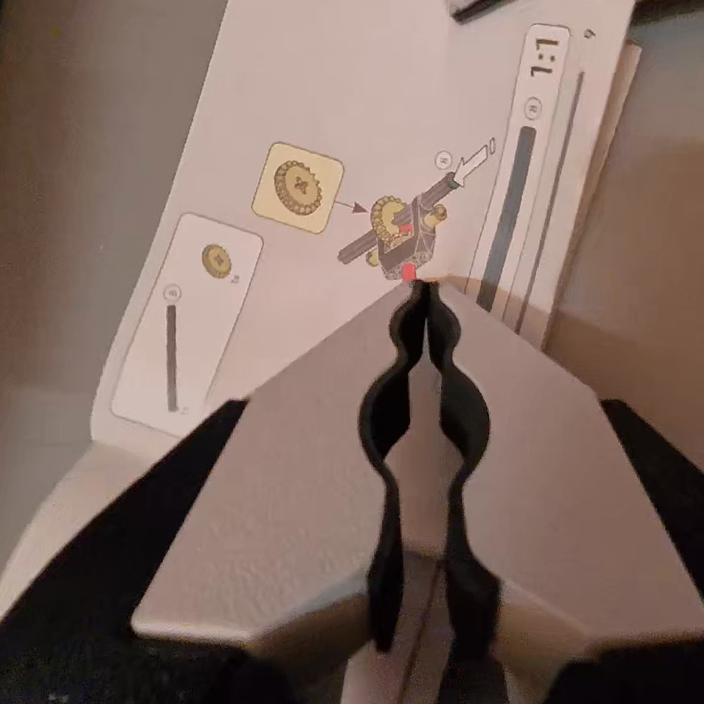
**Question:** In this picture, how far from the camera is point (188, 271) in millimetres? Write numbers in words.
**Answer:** one hundred sixty-five millimetres

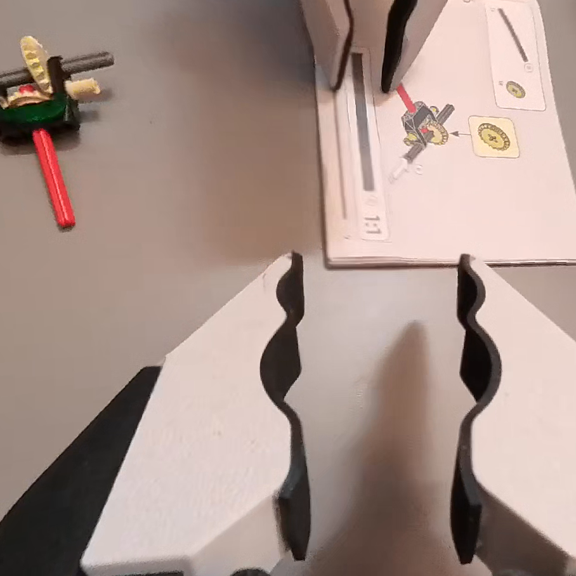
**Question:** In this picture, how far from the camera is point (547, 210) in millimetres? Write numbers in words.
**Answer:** one hundred eighty-nine millimetres

